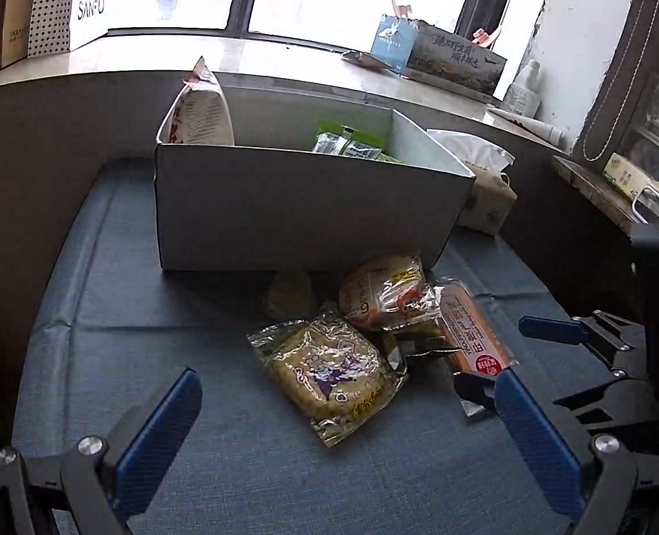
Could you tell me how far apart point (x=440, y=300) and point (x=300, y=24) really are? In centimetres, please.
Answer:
About 92.8 centimetres
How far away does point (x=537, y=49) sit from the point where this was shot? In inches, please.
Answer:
About 27.9 inches
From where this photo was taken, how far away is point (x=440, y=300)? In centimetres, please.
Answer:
About 33.3 centimetres
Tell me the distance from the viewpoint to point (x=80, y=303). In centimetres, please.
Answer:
About 24.4 centimetres
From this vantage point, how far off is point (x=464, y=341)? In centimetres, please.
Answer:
About 29.6 centimetres
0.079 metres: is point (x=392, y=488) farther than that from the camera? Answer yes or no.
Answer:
Yes
